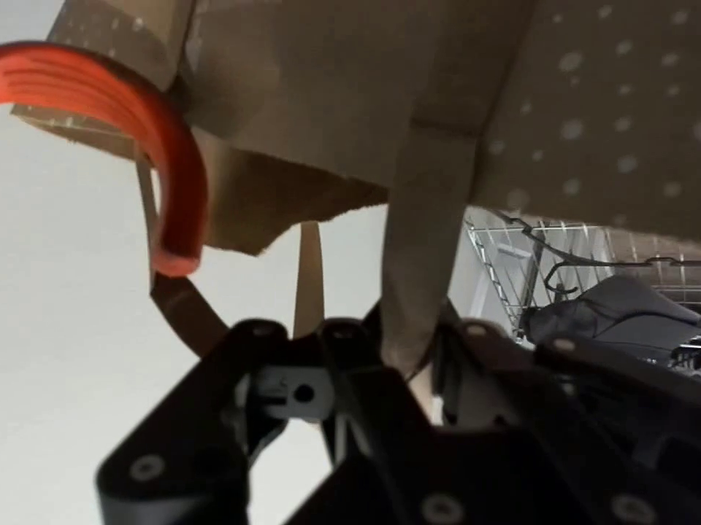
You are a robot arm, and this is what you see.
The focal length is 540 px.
| the flat brown handle at pixel 422,233 depth | 0.127 meters |
| depth of the surface at 391,328 | 0.134 meters |
| lens-to-surface at 348,386 distance | 0.100 meters |
| the surface at 108,179 observed depth | 0.511 meters |
